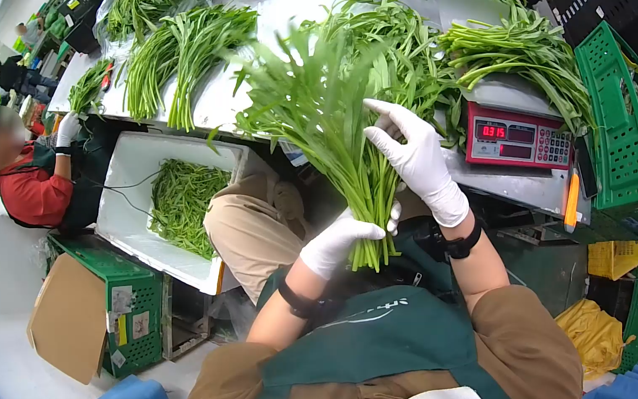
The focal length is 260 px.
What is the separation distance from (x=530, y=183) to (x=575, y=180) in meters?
0.160

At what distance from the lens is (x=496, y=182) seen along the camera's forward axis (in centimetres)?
43.2

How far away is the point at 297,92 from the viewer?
26.7 centimetres

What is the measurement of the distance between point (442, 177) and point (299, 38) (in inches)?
9.67

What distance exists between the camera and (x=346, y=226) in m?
0.357

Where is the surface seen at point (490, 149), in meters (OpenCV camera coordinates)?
(0.319, -0.093, 0.398)

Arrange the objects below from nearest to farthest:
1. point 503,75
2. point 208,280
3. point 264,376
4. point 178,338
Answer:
point 264,376
point 503,75
point 208,280
point 178,338

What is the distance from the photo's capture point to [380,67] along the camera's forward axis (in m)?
0.399

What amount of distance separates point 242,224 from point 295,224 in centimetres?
36.6

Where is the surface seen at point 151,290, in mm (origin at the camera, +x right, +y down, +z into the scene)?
(-630, 339, 775)

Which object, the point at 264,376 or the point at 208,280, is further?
the point at 208,280

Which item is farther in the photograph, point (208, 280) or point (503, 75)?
point (208, 280)

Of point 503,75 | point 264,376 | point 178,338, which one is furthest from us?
point 178,338

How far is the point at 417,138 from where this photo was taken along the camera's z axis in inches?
11.04

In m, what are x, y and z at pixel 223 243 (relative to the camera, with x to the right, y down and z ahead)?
(-0.209, 0.096, 0.529)

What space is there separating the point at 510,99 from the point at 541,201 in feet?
0.810

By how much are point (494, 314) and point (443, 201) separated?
173 millimetres

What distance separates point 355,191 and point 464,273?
0.687 ft

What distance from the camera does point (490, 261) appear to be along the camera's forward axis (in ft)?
1.031

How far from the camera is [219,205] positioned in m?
0.533

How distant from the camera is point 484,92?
354 millimetres

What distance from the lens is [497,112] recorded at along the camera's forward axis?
367 millimetres

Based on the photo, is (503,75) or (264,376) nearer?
(264,376)
